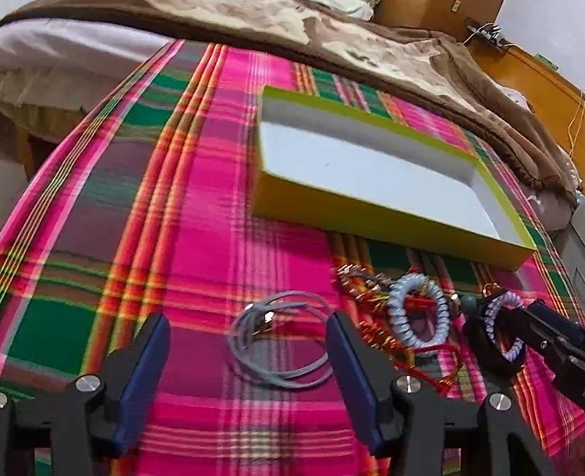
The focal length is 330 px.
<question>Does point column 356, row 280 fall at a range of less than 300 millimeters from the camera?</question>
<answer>Yes.</answer>
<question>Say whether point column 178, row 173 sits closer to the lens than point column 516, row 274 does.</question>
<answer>Yes.</answer>
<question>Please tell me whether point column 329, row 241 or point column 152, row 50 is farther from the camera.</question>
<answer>Point column 152, row 50.</answer>
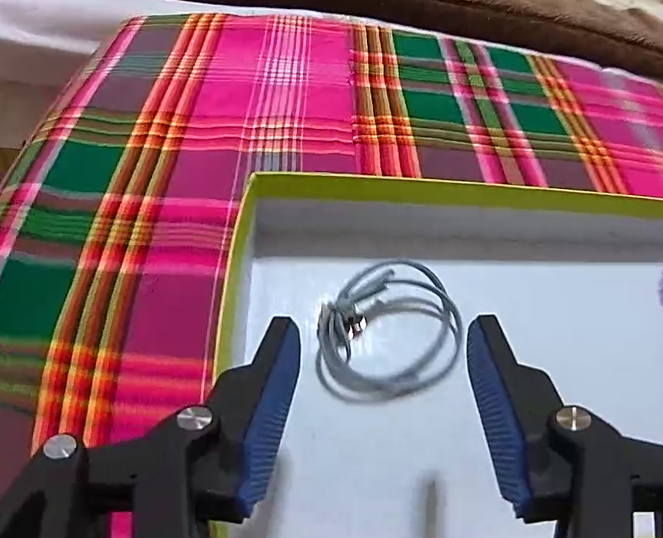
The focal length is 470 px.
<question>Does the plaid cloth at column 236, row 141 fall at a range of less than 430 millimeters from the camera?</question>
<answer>Yes.</answer>
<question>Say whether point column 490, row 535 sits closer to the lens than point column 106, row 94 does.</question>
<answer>Yes.</answer>
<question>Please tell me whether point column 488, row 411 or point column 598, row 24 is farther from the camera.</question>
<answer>Point column 598, row 24.</answer>
